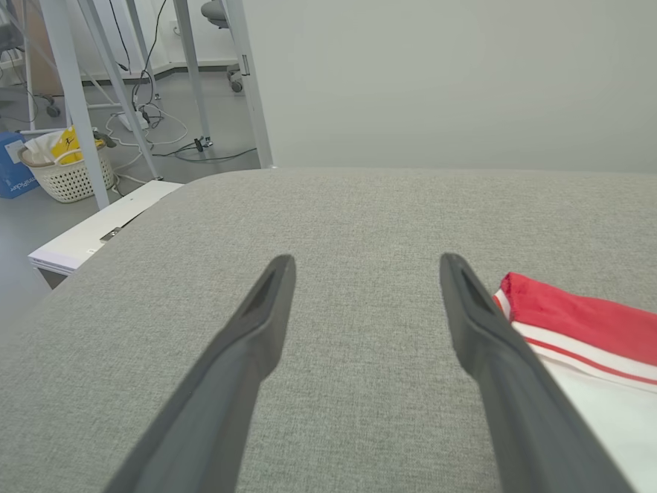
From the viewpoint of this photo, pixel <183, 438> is 2.3 in away.
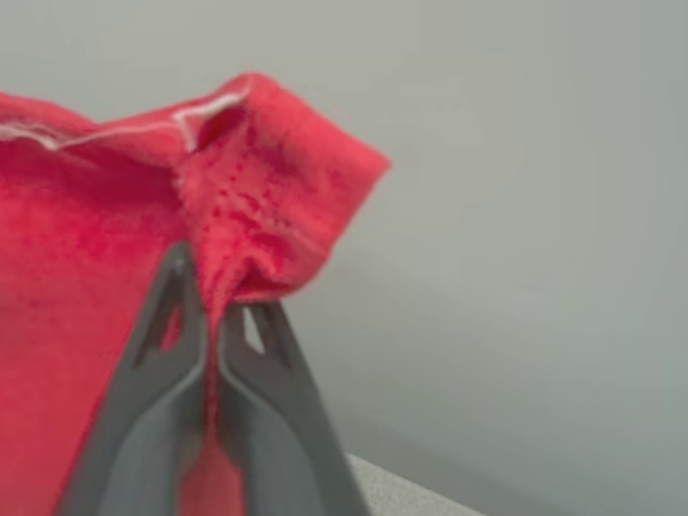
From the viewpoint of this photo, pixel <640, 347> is 22.2 in away.
